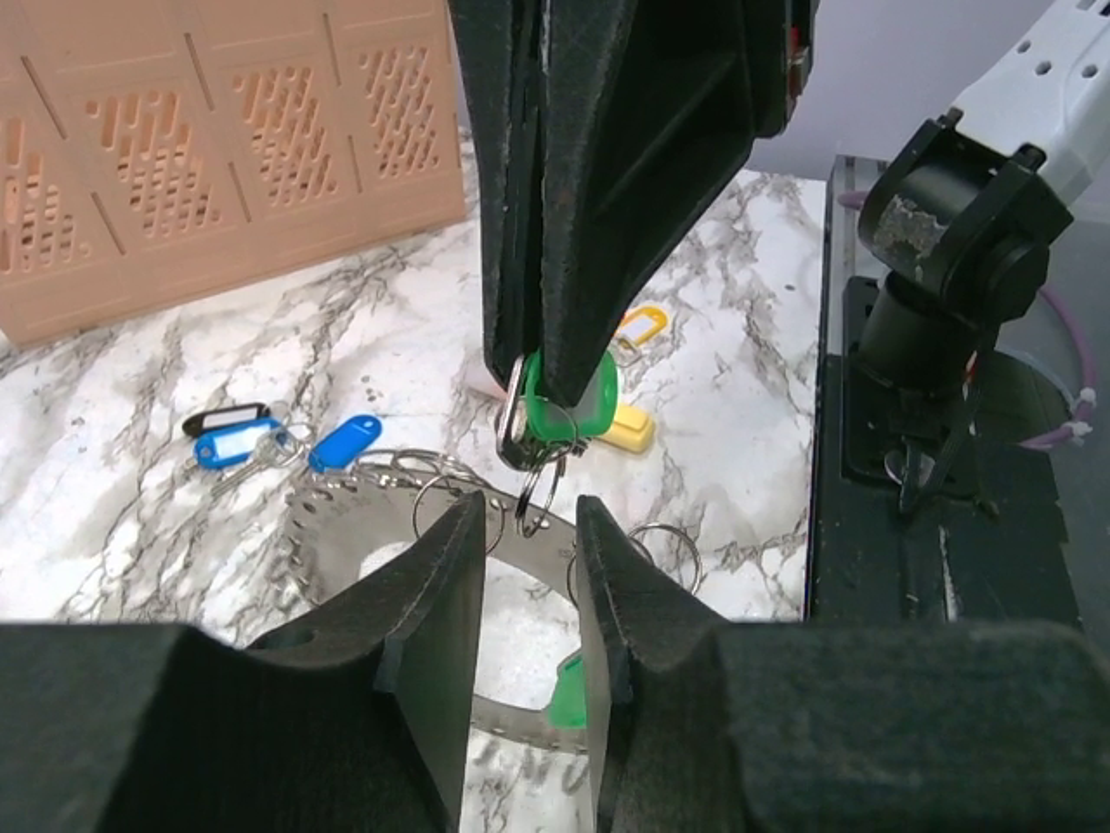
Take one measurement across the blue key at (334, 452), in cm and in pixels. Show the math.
True size ~ 4.7 cm
Opposite edges: (314, 471), (373, 418)
Apparent size = sqrt((373 - 314)**2 + (471 - 418)**2) = 79 px
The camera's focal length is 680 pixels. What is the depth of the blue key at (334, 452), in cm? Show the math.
Distance = focal length * true size / apparent size = 680 * 4.7 / 79 = 40.5 cm
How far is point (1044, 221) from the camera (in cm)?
32.3
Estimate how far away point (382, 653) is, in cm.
6.9
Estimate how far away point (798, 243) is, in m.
0.55
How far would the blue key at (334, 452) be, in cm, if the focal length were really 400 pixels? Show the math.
Distance = focal length * true size / apparent size = 400 * 4.7 / 79 = 23.8 cm
